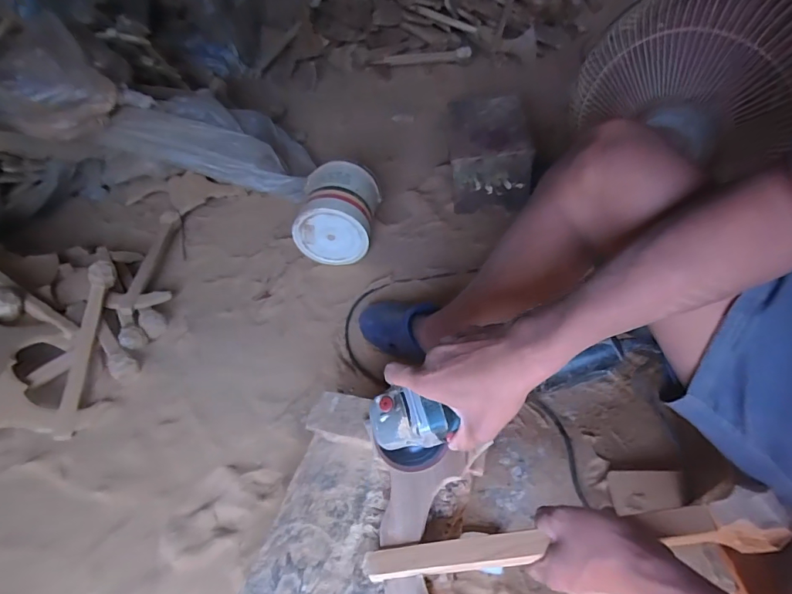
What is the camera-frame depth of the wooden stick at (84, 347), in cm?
90.6
